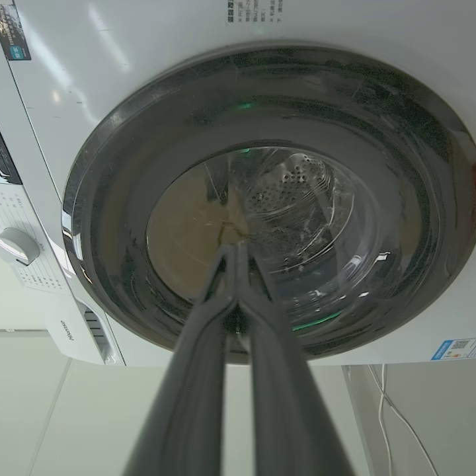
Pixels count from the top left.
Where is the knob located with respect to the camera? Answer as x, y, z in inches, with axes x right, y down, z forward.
(-12.2, 0.7, 18.3)
